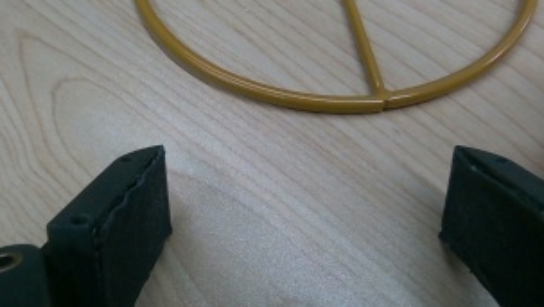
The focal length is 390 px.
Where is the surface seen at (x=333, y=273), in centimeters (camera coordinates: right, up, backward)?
(1.6, -3.1, -10.3)

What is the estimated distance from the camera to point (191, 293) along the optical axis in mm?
101

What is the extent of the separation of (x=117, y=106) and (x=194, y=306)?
0.226ft

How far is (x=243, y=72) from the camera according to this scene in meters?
0.13

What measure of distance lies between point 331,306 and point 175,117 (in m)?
0.07

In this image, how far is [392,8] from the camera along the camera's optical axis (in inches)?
5.79

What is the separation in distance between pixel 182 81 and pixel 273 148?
0.04 meters

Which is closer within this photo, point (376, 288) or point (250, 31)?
point (376, 288)

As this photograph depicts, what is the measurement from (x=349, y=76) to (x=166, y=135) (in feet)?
0.21

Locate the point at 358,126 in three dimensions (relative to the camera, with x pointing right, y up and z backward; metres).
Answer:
(0.027, 0.009, -0.123)

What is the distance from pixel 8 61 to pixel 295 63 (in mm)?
102

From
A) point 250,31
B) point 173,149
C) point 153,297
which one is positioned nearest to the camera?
point 153,297

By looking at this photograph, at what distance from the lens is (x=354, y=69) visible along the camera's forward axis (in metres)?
0.13

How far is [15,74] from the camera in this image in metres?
0.14

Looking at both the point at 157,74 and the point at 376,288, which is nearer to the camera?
the point at 376,288

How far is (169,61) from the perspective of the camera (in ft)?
0.45

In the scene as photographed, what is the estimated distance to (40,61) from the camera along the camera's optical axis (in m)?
0.14

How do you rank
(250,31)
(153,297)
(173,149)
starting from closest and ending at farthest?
(153,297) → (173,149) → (250,31)

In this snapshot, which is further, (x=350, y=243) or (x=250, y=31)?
(x=250, y=31)

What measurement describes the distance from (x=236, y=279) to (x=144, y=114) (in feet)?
0.20

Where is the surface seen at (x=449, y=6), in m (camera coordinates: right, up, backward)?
(0.068, 0.056, -0.147)

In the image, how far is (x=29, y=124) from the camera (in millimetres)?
125

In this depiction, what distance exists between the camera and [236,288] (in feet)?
0.33
